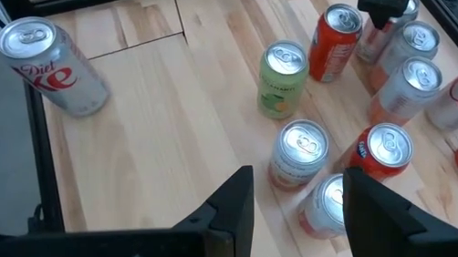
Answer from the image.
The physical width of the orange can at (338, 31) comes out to 61 millimeters.
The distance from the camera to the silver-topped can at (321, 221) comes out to 320 millimeters.
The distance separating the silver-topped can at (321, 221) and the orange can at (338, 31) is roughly 248 millimeters.
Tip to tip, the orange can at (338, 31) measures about 130 millimeters.
